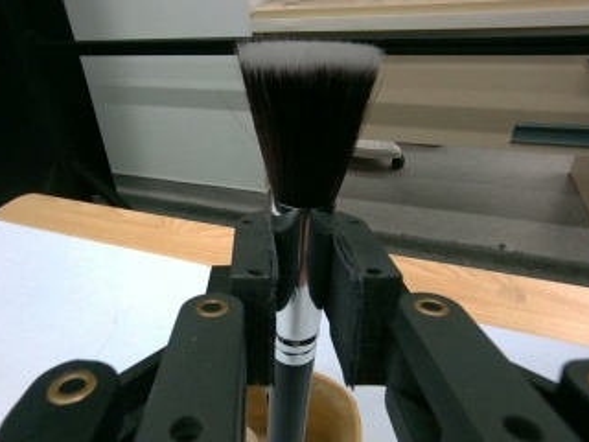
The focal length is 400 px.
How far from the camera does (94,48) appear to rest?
1173 mm

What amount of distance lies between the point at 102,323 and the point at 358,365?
34.3cm

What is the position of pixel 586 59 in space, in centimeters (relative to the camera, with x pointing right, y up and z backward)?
(75.3, 41.8, -109.5)

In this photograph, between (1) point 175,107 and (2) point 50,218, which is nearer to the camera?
(2) point 50,218

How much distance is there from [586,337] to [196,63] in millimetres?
1369

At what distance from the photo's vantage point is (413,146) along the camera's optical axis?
210.9 centimetres

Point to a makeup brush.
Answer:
(308, 118)

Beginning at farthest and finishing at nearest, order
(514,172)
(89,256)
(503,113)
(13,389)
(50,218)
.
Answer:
(514,172), (503,113), (50,218), (89,256), (13,389)

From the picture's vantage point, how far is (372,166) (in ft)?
6.357

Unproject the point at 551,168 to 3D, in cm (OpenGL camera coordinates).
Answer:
(112.7, 23.1, -184.8)

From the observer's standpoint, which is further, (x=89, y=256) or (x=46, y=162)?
(x=46, y=162)

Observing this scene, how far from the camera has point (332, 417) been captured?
22.5cm

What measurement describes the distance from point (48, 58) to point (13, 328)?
4.106 ft

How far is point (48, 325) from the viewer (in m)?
0.355

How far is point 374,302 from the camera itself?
0.075 meters

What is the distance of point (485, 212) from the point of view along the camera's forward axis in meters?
1.584

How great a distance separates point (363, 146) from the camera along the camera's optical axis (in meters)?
1.870

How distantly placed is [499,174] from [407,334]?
6.503 feet
